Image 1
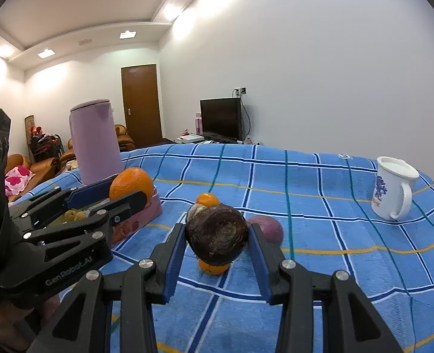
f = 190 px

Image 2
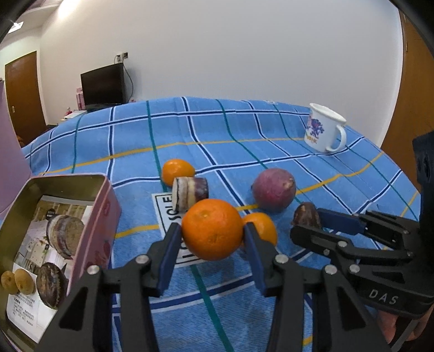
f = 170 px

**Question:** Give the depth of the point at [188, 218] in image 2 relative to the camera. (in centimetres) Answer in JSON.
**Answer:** {"answer_cm": 11.6}

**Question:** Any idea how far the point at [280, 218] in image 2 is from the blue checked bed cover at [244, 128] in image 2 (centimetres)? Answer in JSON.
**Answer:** {"answer_cm": 23.5}

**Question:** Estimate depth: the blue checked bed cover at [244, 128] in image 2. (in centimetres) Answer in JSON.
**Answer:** {"answer_cm": 35.7}

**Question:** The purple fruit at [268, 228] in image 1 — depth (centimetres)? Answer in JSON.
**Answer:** {"answer_cm": 19.1}

